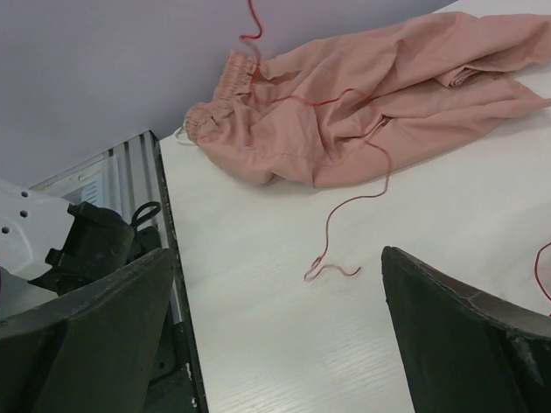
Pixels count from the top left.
quick check: the pink garment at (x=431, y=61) left or right of the tool tip
Right
What is the forward (approach-axis) distance from the jaw tips to the pink garment? Round it.
14 in
